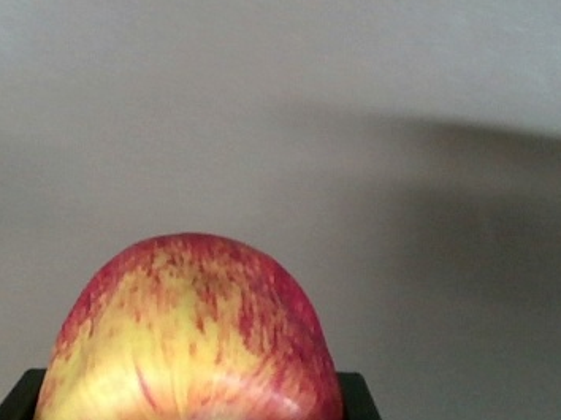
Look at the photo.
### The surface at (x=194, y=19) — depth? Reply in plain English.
The surface at (x=194, y=19) is at a depth of 38.3 cm.

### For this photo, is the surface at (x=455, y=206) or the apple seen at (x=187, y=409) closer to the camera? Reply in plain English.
In this photo, of the surface at (x=455, y=206) and the apple seen at (x=187, y=409), the one closer to the camera is the apple seen at (x=187, y=409).

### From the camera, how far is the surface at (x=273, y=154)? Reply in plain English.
Seen from the camera, the surface at (x=273, y=154) lies at a depth of 41.2 cm.

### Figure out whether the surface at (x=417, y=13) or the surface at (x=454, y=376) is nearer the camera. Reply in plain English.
The surface at (x=454, y=376) and the surface at (x=417, y=13) differ in depth, and the closer of them is the surface at (x=417, y=13).

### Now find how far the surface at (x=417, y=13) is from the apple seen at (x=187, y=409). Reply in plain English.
Measured point to point, the apple seen at (x=187, y=409) and the surface at (x=417, y=13) are 34.0 cm apart.

